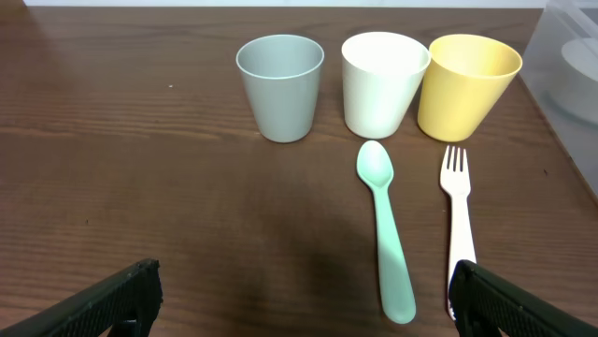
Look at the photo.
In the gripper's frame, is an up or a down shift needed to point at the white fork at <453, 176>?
In the gripper's frame, the vertical direction toward the white fork at <453, 176> is down.
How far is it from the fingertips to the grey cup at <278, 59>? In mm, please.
About 251 millimeters straight-line.
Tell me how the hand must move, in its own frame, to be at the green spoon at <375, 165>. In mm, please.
It's 69 millimeters right, 48 millimeters down and 184 millimeters forward in the gripper's frame.
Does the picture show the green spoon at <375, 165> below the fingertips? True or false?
False.
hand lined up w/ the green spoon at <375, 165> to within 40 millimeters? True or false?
false
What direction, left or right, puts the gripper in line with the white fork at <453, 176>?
Hmm, right.
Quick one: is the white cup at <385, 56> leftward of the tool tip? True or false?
false
